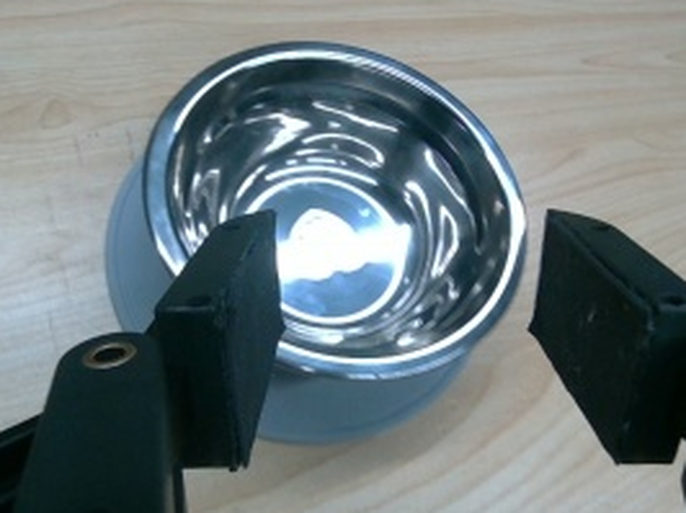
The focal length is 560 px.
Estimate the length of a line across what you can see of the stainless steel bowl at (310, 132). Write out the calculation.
Real span: about 13.6 cm
Edges: (203, 69), (471, 349)
Apparent span = sqrt((471 - 203)^2 + (349 - 69)^2) = 388 px
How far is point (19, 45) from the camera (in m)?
0.243
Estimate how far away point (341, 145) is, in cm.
24.3
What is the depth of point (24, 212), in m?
0.213
